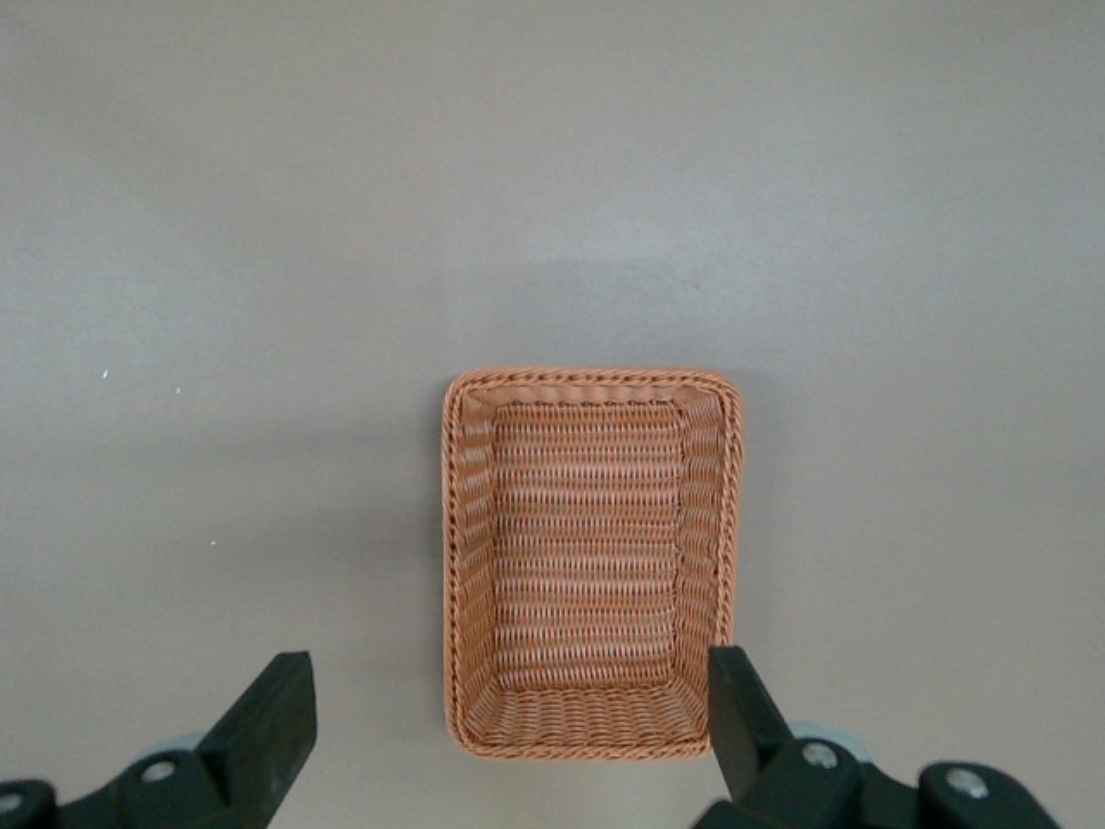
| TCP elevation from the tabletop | 44 centimetres |
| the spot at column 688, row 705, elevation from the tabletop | 3 centimetres |
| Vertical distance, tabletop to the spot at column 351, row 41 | 0 centimetres |
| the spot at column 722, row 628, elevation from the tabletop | 5 centimetres |
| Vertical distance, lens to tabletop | 59 centimetres |
